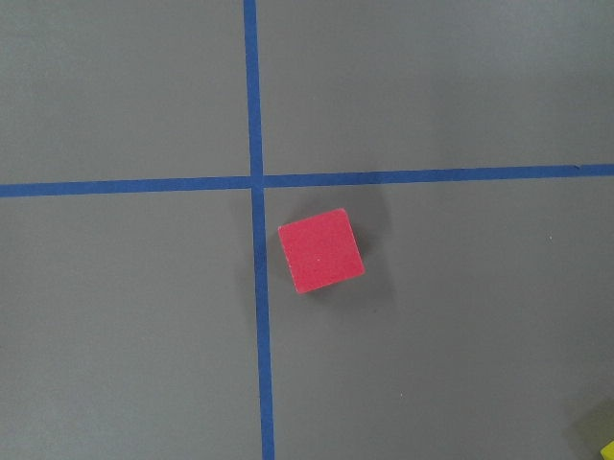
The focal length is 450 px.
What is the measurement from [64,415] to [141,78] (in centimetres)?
27.2

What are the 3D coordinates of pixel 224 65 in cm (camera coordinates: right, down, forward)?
(-6.5, -13.2, 35.2)

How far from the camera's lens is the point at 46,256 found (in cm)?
34.7

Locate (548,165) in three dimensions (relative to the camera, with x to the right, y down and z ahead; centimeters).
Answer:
(19.9, -5.5, 36.6)

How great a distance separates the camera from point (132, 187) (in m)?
0.35

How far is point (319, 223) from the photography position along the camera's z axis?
0.31 meters

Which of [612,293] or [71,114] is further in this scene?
[612,293]

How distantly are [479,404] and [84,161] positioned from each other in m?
0.37

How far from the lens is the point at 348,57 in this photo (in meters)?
0.36

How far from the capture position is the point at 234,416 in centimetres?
35.6

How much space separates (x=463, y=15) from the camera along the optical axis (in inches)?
14.23

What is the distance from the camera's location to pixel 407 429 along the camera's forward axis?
36.4cm

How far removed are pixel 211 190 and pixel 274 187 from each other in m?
0.05

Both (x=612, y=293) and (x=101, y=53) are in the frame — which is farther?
(x=612, y=293)

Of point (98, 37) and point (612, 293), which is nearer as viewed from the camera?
point (98, 37)

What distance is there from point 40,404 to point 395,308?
0.29 meters

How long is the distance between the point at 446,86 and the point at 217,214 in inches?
8.34

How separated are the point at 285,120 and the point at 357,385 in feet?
0.73

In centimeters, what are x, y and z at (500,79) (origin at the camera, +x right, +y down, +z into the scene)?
(15.8, -12.5, 36.3)

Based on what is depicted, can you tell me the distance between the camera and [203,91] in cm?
35.1

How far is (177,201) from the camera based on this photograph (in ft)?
1.15
